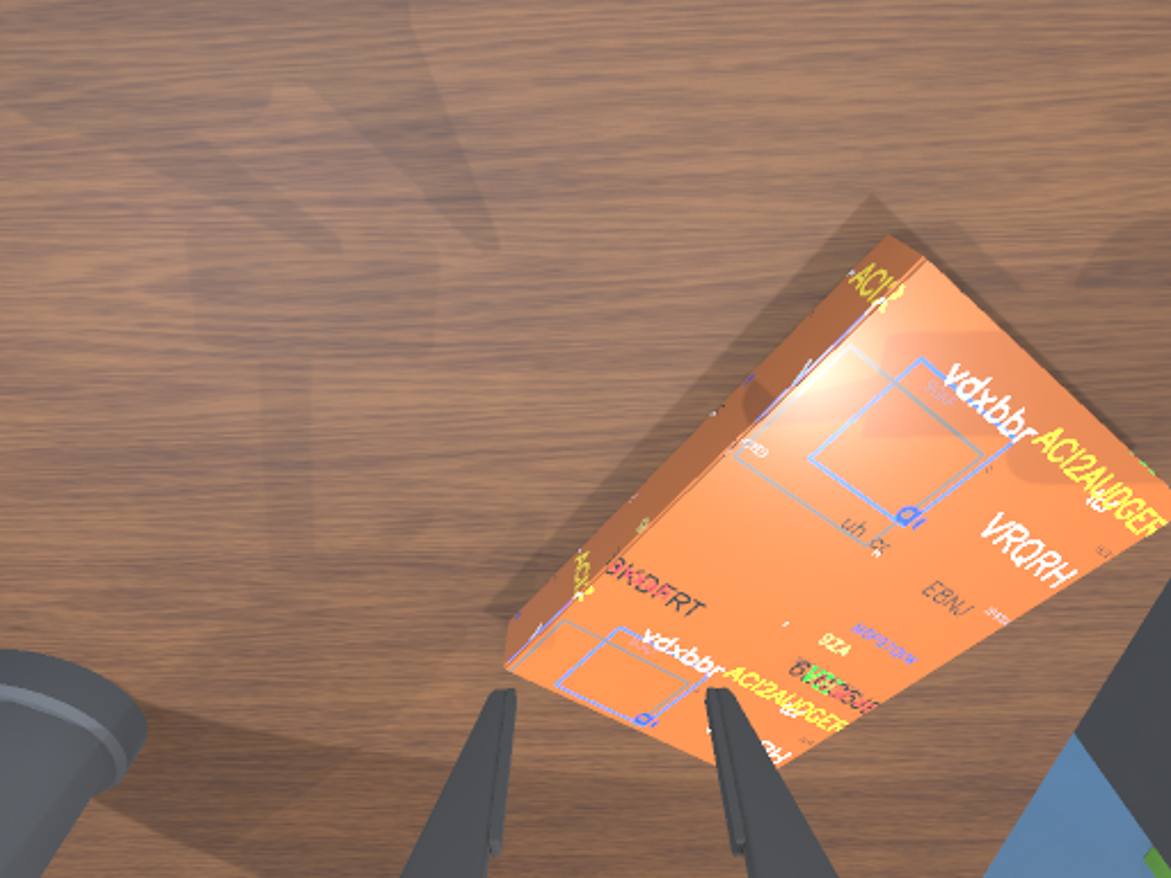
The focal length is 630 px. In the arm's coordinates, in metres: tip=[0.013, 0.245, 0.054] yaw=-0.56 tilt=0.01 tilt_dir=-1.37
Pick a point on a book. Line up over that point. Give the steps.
Book: pixel (840, 524)
Going straight down, the gripper lands at: (598, 404)
Error right in the picture: about 0.081 m
Error up in the picture: about -0.034 m
Picture right, in the arm's axes = (cos(yaw), sin(yaw)) = (cos(-0.56), sin(-0.56)) = (0.847, -0.531)
Picture up, in the arm's axes = (-sin(yaw), cos(yaw)) = (0.531, 0.847)
Move = error right * picture right + error up * picture up = 0.081 * (0.847, -0.531) + (-0.034) * (0.531, 0.847) = (0.051, -0.072) m
Goal = tip + move = (0.013, 0.245) + (0.051, -0.072) = (0.064, 0.173) m
Distance to move = sqrt(0.051^2 + (-0.072)^2) = 0.088 m
Lined up to begin with (within 0.02 m)? 0.088 >= 0.02, so no
